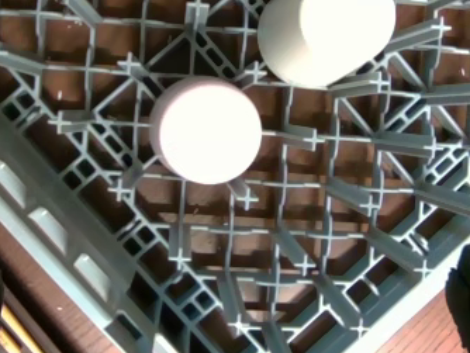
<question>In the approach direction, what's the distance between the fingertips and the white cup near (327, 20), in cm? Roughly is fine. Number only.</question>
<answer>19</answer>
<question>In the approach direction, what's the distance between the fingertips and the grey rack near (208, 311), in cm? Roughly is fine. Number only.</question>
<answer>19</answer>
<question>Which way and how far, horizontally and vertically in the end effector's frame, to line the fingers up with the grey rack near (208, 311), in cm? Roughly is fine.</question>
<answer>1 left; 21 down</answer>
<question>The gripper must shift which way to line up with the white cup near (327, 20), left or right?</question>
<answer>right</answer>
